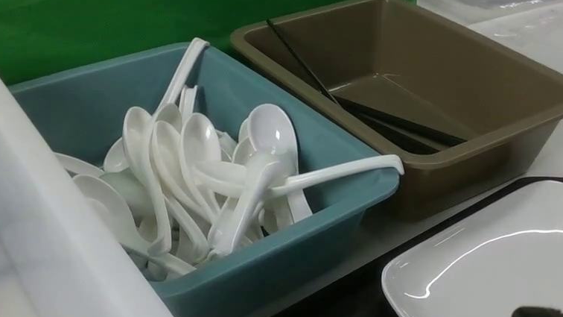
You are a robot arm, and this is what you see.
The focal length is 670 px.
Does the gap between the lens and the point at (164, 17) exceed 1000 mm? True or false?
False.

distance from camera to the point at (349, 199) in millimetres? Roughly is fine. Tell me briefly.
Close to 481 mm.

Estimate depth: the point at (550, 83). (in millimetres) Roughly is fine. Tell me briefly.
Looks like 645 mm.

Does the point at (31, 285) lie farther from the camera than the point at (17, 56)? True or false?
False.

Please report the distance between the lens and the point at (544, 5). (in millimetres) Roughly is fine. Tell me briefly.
Close to 1055 mm.

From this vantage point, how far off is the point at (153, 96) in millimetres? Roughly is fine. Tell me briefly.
Its depth is about 678 mm.

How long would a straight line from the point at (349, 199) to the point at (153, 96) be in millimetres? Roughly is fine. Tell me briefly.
About 279 mm, straight-line.

